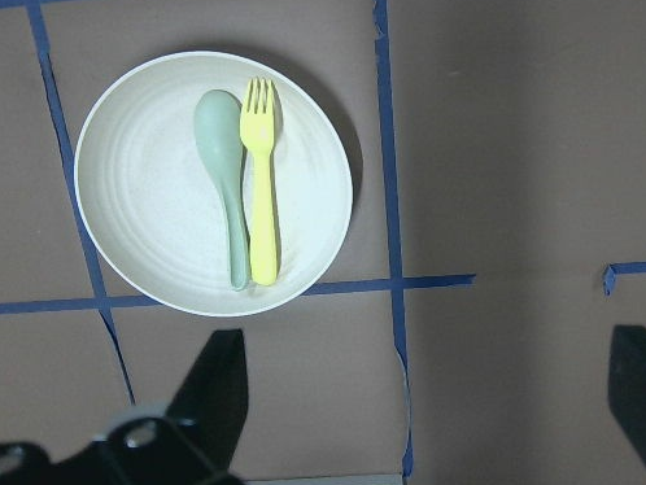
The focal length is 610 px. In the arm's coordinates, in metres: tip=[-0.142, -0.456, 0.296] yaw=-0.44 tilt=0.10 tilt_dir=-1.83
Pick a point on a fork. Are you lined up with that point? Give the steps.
Fork: at (258, 108)
Going straight down, the gripper lands at: (399, 126)
Gap right in the image ~ -0.098 m
Gap up in the image ~ 0.019 m
Image right, in the arm's axes = (cos(yaw), sin(yaw)) = (cos(-0.44), sin(-0.44)) = (0.905, -0.426)
Image up, in the arm's axes = (-sin(yaw), cos(yaw)) = (0.426, 0.905)
Move = gap right * image right + gap up * image up = -0.098 * (0.905, -0.426) + 0.019 * (0.426, 0.905) = (-0.081, 0.059) m
Target = tip + move = (-0.142, -0.456) + (-0.081, 0.059) = (-0.223, -0.397) m
Length of the move = sqrt((-0.081)**2 + 0.059**2) = 0.100 m
Lined up (within 0.02 m)? 0.100 >= 0.02, so no
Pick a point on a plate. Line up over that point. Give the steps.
Plate: at (145, 192)
Going straight down, the gripper lands at: (399, 126)
Gap right in the image ~ -0.193 m
Gap up in the image ~ -0.046 m
Image right, in the arm's axes = (cos(yaw), sin(yaw)) = (cos(-0.44), sin(-0.44)) = (0.905, -0.426)
Image up, in the arm's axes = (-sin(yaw), cos(yaw)) = (0.426, 0.905)
Move = gap right * image right + gap up * image up = -0.193 * (0.905, -0.426) + (-0.046) * (0.426, 0.905) = (-0.194, 0.041) m
Target = tip + move = (-0.142, -0.456) + (-0.194, 0.041) = (-0.336, -0.415) m
Length of the move = sqrt((-0.194)**2 + 0.041**2) = 0.198 m
Lined up to begin with (within 0.02 m)? 0.198 >= 0.02, so no
